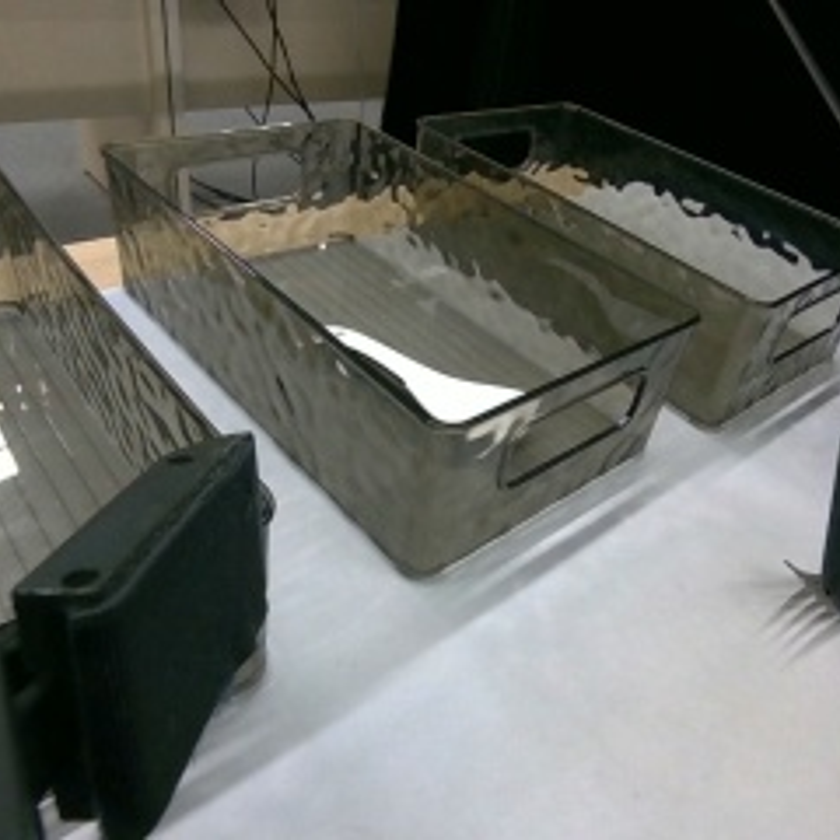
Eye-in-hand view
Q: Sanity check: how long is the smoky plastic bin located at (442,351) really? Report lengths in cm.
A: 27.0
Q: What's the camera's distance to the smoky plastic bin located at (442,351)? Report lengths in cm.
A: 40.8
